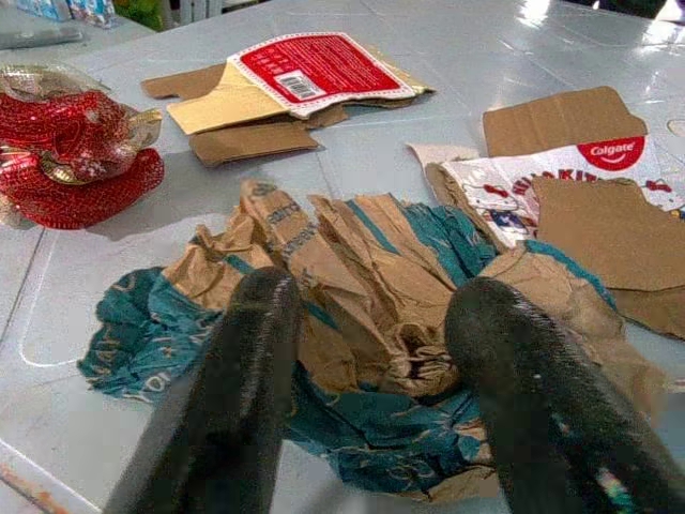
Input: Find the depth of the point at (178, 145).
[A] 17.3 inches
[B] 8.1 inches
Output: B
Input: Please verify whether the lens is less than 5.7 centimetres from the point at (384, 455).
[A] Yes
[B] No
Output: B
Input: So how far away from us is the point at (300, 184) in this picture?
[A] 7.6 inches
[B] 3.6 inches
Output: A
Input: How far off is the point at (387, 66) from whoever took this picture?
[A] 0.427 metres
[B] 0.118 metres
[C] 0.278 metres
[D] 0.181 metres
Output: C
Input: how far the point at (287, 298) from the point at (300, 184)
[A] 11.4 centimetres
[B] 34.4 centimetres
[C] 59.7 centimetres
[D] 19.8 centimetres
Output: A
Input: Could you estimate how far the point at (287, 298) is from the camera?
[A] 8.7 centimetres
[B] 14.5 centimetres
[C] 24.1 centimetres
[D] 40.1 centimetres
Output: A
